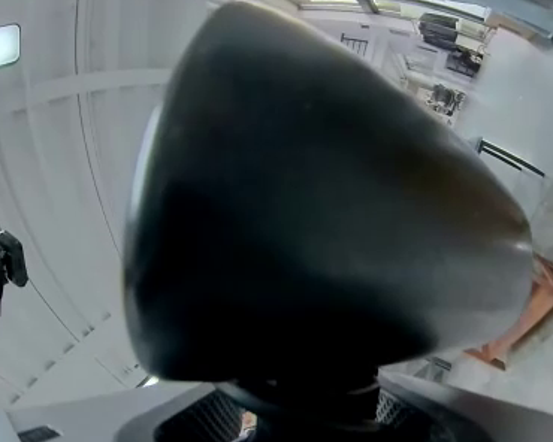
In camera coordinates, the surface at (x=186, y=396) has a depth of 2.6 in.
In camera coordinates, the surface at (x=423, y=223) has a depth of 2.3 in.
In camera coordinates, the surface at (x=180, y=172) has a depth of 2.1 in.
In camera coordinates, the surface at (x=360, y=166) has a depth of 2.2 in.
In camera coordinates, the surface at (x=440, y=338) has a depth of 2.6 in.
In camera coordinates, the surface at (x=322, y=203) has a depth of 2.2 in.
